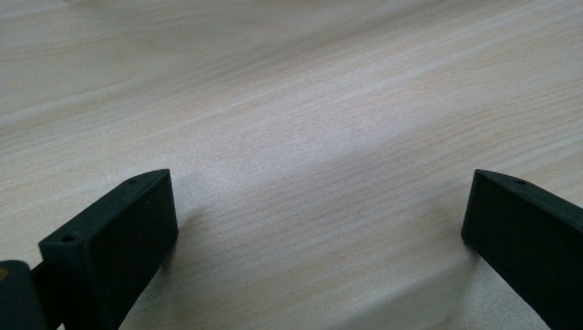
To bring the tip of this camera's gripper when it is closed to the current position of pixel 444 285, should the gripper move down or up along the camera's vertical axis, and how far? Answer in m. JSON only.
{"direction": "down", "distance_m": 0.045}

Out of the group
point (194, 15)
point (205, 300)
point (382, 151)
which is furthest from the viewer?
point (194, 15)

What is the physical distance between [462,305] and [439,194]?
0.163 ft

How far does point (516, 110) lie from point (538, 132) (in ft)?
0.054

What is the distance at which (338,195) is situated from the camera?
145 mm

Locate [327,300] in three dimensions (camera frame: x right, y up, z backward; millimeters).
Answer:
(16, -57, -123)

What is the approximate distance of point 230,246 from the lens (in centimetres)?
13.4

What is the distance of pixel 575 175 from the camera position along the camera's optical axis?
5.90 inches

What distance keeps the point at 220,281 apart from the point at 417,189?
0.334 feet

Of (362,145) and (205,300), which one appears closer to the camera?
(205,300)

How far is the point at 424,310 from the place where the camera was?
0.399 feet

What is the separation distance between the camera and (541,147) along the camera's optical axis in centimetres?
15.7

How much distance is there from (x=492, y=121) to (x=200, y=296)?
0.176 m

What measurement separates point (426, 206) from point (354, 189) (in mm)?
35

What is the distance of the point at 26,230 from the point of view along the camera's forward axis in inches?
5.21

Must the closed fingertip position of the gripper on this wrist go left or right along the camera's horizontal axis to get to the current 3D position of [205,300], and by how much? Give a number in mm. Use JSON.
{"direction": "left", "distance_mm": 46}

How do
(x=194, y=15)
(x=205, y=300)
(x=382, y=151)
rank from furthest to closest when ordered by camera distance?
(x=194, y=15)
(x=382, y=151)
(x=205, y=300)

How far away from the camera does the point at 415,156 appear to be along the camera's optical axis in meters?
0.155

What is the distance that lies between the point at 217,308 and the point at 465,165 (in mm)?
138

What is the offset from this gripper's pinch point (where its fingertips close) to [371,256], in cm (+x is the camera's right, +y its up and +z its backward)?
(2.6, -3.4, -1.9)

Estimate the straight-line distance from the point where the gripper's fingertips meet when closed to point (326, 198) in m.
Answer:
0.034

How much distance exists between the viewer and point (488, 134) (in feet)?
0.531

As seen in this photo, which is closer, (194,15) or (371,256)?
(371,256)

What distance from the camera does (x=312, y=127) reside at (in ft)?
0.534

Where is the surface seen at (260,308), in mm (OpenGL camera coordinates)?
(-12, -60, -123)

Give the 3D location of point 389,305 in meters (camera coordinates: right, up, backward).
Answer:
(0.041, -0.059, -0.122)

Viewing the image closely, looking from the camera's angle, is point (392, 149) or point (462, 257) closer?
point (462, 257)
